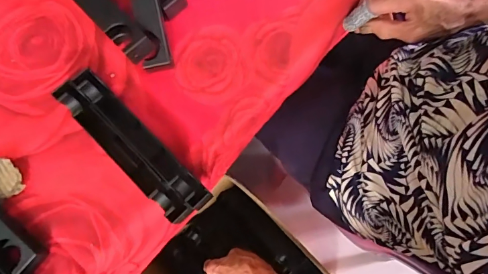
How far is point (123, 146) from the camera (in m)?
0.400
